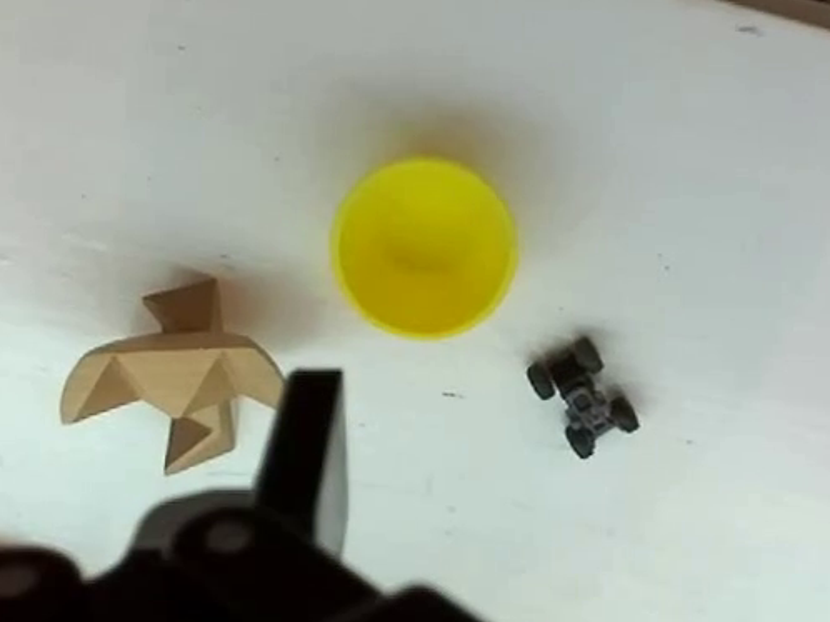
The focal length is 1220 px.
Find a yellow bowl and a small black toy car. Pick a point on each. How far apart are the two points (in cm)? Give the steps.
Yellow bowl: pixel (422, 237), depth ~ 39.9 cm
Small black toy car: pixel (564, 371), depth ~ 42.2 cm
Difference across the image ~ 6.7 cm
Depth difference = 42.2 - 39.9 = 2.3 cm
Straight-line distance = sqrt(difference across the image**2 + depth difference**2) = sqrt(6.7**2 + 2.3**2) = 7.1 cm
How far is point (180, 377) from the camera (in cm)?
39.0
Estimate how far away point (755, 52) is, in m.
0.406
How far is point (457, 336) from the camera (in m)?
0.432
